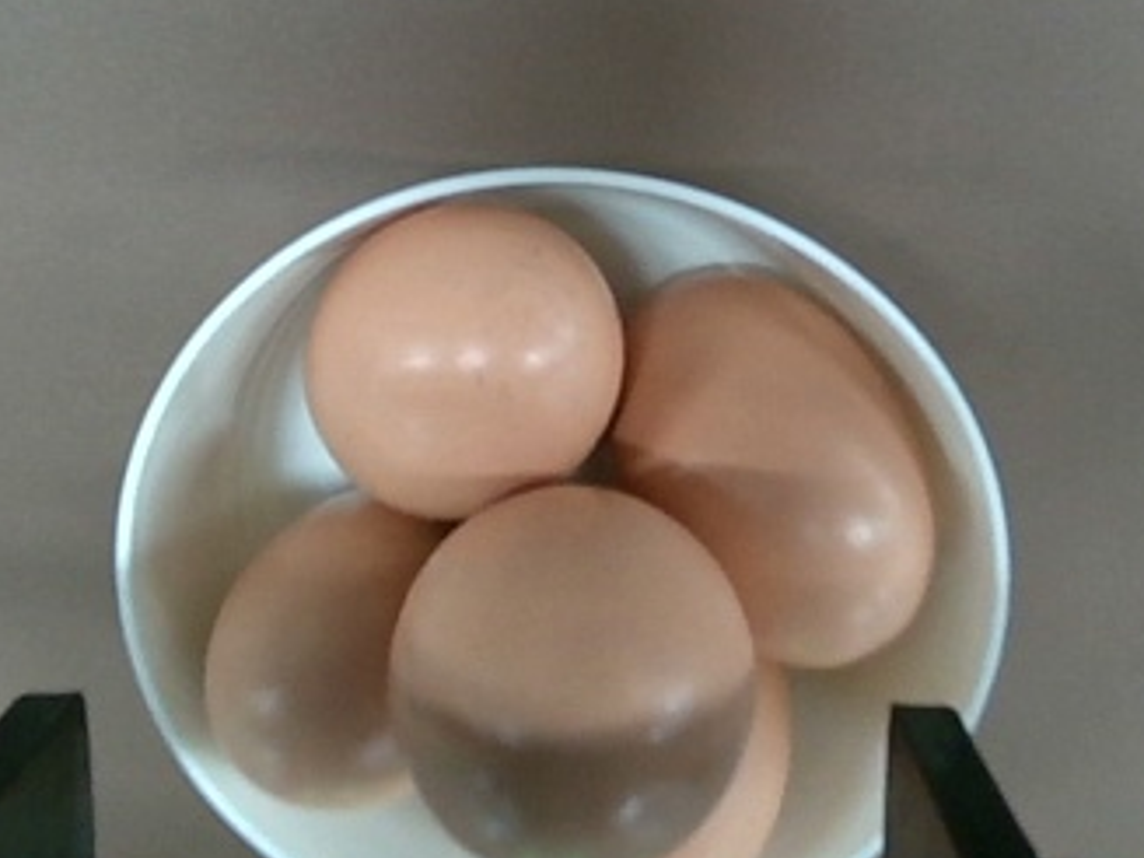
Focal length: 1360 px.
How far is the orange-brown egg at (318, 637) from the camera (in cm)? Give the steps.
Physical span ≈ 4.3 cm
Edges: (296, 799), (338, 497)
Span in the image = √((338 - 296)² + (799 - 497)²) = 305 px
Depth = focal length · physical span / span in the image = 1360 · 4.3 / 305 = 19.2 cm
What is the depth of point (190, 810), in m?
0.259
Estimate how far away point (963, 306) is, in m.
0.227
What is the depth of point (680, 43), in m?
0.214
